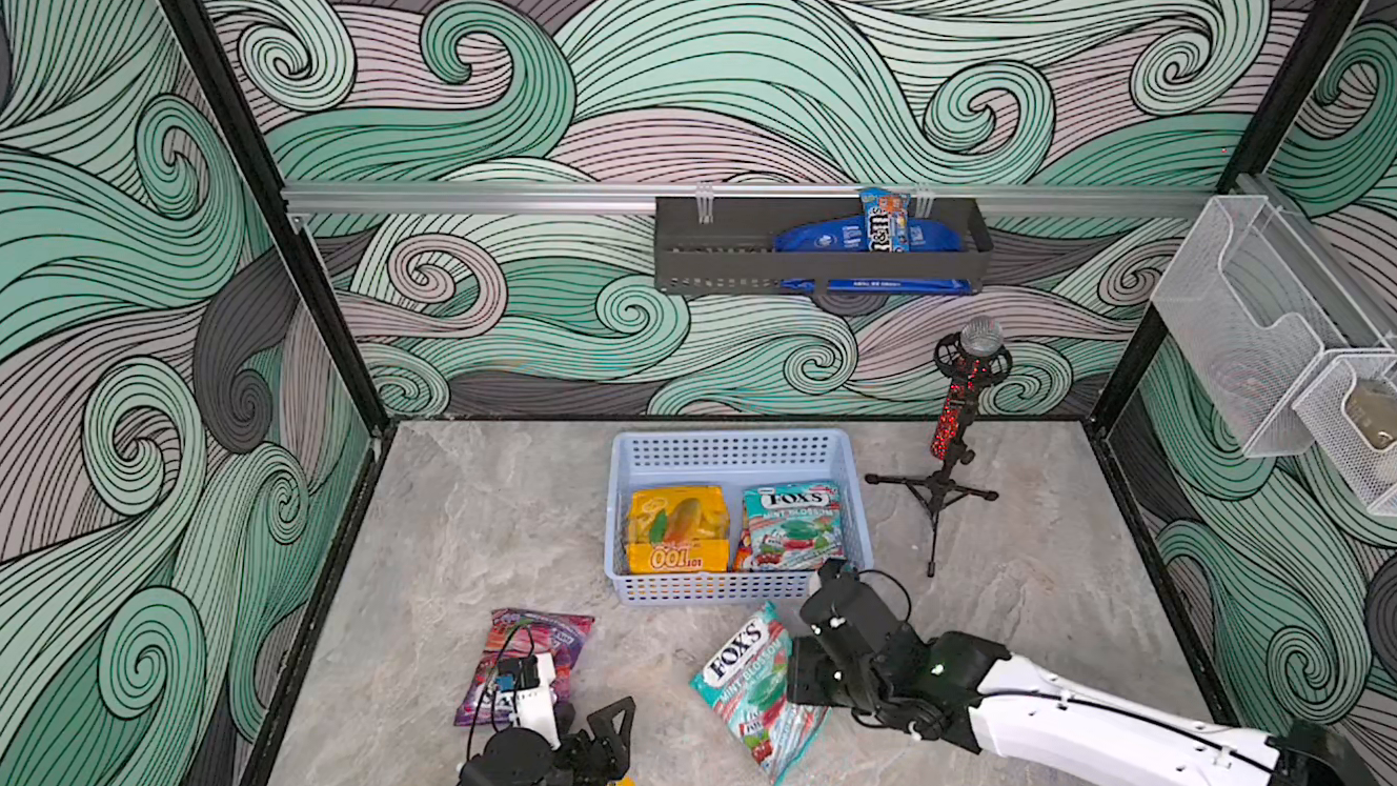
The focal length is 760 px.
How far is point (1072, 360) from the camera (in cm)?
119.9
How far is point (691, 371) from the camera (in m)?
1.206
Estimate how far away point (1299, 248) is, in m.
0.815
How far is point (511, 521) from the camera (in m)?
1.105
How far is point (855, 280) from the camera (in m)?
0.911
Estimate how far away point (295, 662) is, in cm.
102.0
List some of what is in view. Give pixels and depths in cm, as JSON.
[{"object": "red microphone on tripod", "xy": [977, 357], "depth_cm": 96.2}, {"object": "blue package on shelf", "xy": [926, 235], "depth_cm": 93.9}, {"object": "small snack packet on shelf", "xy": [887, 210], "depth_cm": 92.5}]
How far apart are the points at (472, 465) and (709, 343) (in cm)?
41.0
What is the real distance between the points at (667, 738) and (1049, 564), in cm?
57.7
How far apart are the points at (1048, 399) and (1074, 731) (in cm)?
86.3
